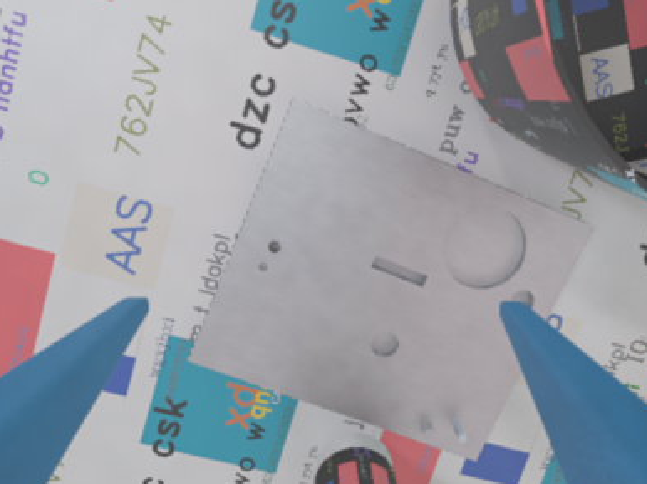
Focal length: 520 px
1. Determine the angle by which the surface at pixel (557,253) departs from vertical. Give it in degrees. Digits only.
90
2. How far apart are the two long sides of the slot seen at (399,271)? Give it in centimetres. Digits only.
0.8
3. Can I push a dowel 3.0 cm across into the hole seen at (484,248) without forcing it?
yes
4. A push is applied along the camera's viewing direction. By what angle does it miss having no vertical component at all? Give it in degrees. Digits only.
75
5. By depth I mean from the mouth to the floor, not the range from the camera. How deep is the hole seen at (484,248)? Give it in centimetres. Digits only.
0.5
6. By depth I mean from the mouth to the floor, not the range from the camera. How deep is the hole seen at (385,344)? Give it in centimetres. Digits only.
0.6
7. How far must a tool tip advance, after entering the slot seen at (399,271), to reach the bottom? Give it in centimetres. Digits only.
0.8
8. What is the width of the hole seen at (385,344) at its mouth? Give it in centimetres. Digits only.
1.8
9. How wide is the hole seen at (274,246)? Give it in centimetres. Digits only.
0.8
